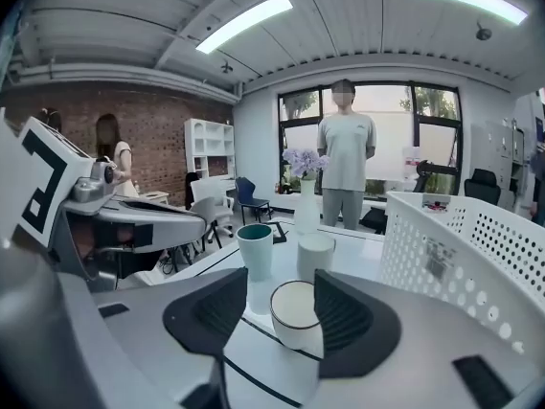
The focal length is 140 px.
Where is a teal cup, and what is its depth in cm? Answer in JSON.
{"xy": [254, 250], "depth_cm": 28.1}
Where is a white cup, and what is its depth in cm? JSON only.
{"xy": [297, 317], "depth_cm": 14.0}
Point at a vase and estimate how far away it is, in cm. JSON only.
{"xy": [306, 214], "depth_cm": 52.0}
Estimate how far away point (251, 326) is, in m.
0.203
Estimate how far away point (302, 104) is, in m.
2.658
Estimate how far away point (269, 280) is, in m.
0.319
